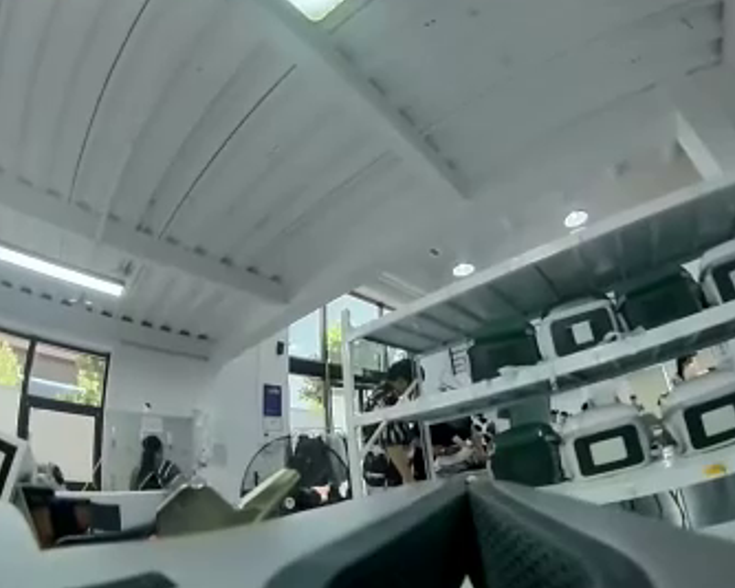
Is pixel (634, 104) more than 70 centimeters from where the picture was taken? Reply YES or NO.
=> YES.
